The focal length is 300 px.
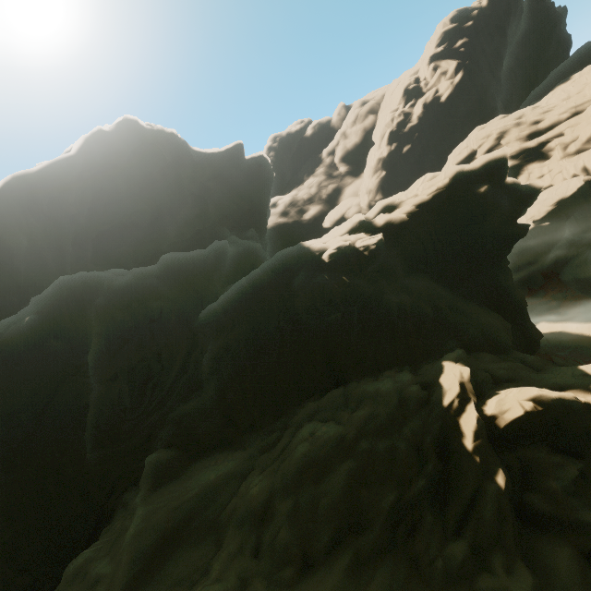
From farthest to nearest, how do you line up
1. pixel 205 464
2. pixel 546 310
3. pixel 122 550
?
pixel 546 310 > pixel 205 464 > pixel 122 550

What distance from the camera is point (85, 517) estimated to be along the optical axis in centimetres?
1867

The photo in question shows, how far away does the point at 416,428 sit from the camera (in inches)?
473

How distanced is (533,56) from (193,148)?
70.0 meters

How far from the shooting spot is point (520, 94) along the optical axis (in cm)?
6084

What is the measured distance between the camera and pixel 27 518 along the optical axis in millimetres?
16562

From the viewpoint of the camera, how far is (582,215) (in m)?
32.2

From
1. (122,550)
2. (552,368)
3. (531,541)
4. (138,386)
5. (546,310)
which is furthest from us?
(546,310)

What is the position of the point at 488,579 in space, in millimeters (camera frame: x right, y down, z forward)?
(5518, 8138, 8469)

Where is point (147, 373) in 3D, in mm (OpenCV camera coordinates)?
(-9028, 4753, 18000)

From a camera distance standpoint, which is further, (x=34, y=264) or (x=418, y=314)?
(x=34, y=264)

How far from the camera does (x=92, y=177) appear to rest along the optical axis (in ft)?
107

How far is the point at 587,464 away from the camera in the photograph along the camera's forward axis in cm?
1076

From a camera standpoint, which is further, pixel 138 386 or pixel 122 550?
pixel 138 386

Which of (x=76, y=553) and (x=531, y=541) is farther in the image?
(x=76, y=553)

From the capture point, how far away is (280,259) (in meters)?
21.6

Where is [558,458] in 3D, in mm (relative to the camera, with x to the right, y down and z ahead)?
(9557, 5929, 10750)

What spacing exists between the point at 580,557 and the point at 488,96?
7163 centimetres

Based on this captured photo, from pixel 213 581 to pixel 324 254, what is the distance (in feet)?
55.5

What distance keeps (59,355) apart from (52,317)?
242cm

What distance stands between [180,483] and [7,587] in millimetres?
11795

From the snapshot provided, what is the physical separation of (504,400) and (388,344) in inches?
242

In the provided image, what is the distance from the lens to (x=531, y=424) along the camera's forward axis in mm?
11195
